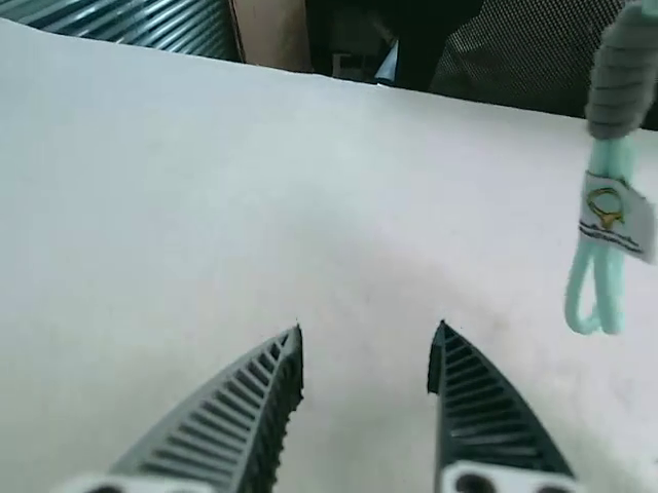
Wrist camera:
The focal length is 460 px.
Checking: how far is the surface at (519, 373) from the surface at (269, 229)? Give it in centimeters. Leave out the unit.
15.8
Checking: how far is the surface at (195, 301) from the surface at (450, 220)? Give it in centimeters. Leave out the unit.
15.8
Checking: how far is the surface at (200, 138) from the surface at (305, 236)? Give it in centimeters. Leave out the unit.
13.6
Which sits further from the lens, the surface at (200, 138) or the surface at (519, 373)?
surface at (200, 138)
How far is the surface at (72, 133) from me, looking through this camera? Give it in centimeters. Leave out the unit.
36.3
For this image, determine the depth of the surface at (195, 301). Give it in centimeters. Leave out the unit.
24.8
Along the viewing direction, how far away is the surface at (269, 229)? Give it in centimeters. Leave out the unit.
28.5
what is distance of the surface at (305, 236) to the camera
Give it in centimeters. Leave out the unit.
28.0
